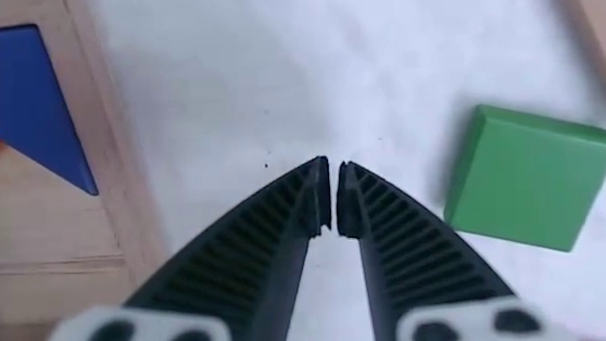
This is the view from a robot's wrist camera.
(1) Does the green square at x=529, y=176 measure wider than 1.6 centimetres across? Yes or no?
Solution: Yes.
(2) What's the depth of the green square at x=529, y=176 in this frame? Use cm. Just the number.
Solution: 12.6
